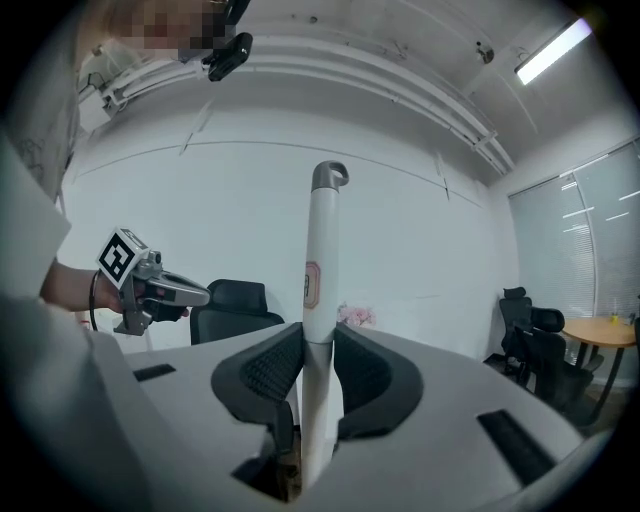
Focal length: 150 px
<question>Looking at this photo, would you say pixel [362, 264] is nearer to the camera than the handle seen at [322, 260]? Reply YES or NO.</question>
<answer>NO</answer>
